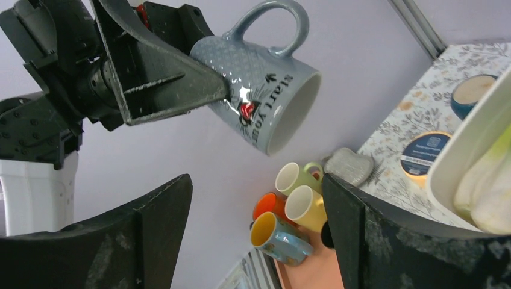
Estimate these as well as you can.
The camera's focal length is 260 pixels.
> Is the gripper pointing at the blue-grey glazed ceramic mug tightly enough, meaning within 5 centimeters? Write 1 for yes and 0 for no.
1
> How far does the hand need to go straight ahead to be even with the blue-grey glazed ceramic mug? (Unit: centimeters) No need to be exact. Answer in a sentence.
It's 5 centimeters.
